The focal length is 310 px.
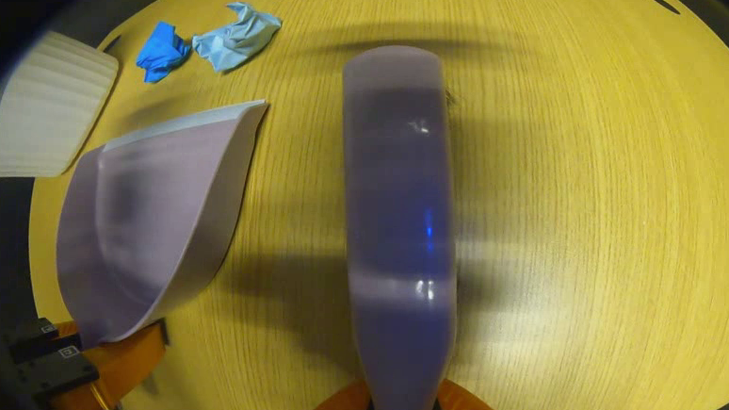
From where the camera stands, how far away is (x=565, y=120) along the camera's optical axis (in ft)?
0.42

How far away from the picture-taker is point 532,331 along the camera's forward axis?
125mm

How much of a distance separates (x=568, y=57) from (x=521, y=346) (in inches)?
7.61

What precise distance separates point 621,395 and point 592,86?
8.90 inches

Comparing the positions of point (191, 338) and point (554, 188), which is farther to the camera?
point (191, 338)

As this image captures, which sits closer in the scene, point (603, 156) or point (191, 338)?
point (603, 156)

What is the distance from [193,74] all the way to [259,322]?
213mm

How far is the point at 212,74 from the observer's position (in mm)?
183

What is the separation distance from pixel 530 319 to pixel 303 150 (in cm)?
15.7

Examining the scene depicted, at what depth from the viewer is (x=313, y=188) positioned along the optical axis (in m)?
0.16

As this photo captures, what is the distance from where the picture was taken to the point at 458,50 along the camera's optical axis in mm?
146

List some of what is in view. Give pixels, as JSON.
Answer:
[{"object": "broom", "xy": [397, 221]}]

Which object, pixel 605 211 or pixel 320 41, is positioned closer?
pixel 605 211

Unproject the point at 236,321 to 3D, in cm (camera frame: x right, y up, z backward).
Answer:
(-8.5, -8.1, -16.8)

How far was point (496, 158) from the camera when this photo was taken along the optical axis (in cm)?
13.6

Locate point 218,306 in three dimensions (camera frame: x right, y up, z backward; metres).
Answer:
(-0.098, -0.071, -0.172)

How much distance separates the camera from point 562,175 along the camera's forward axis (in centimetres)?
12.6

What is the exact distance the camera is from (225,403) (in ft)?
0.56
